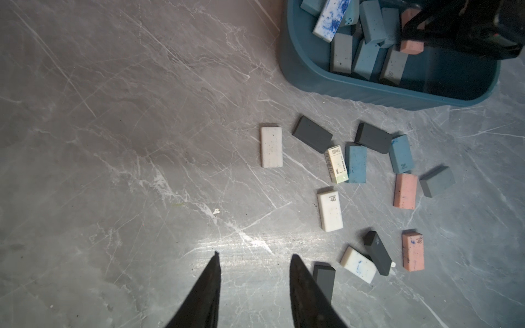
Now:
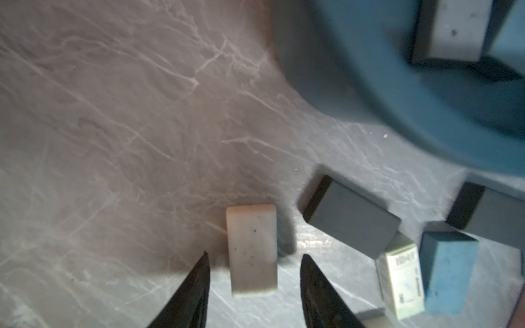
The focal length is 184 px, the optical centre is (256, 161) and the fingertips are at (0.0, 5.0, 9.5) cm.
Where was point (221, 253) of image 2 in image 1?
[256, 151]
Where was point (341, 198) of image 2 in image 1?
[307, 123]
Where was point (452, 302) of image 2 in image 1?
[360, 177]
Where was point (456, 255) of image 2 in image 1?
[357, 152]
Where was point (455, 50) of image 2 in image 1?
[342, 69]
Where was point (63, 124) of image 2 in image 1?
[194, 89]
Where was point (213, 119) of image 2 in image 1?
[255, 91]
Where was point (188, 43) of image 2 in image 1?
[246, 62]
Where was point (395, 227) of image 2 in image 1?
[330, 137]
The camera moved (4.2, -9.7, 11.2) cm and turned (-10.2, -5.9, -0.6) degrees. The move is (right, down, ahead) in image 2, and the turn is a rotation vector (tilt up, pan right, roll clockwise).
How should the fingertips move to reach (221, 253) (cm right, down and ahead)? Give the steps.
In image 1: (256, 151)
Lens distortion: small
Corrected for the turn = (256, 151) rotated by (10.2, 5.9, 0.6) degrees = (276, 117)
Parallax in y = 117 - 253 = -136 px
Pixels from centre = 117 - 161 = -44 px
Depth = (focal length * move down - pixels from centre * move ahead) / parallax = (184 * (-9.7) - (-44) * 11.2) / (-136) = (-1784.8 - (-492.8)) / (-136) = -1292 / (-136) = 9.5 cm
Right of the camera ≈ -1.8 cm
Down from the camera ≈ 4.5 cm
From the fingertips = (right, down, depth) - fingertips = (-1.8, 4.5, 9.5) - (0.0, 5.0, 9.5) = (-1.8, -0.5, 0.0) cm
Between the fingers? yes
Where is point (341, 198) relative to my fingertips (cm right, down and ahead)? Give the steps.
In image 1: (307, 123)
Lens distortion: small
Corrected for the turn = (307, 123) rotated by (10.2, 5.9, 0.6) degrees = (332, 86)
Parallax in y = 86 - 198 = -112 px
Pixels from centre = 86 - 161 = -75 px
Depth = (focal length * move down - pixels from centre * move ahead) / parallax = (184 * (-9.7) - (-75) * 11.2) / (-112) = (-1784.8 - (-840)) / (-112) = -944.8 / (-112) = 8.4 cm
Right of the camera = (x - centre x) * depth / focal length = (341 - 256) * 8.4 / 184 = 3.9 cm
Down from the camera = (y - centre y) * depth / focal length = (198 - 161) * 8.4 / 184 = 1.7 cm
From the fingertips = (right, down, depth) - fingertips = (3.9, 1.7, 8.4) - (0.0, 5.0, 9.5) = (3.9, -3.3, -1.1) cm
Between the fingers? no
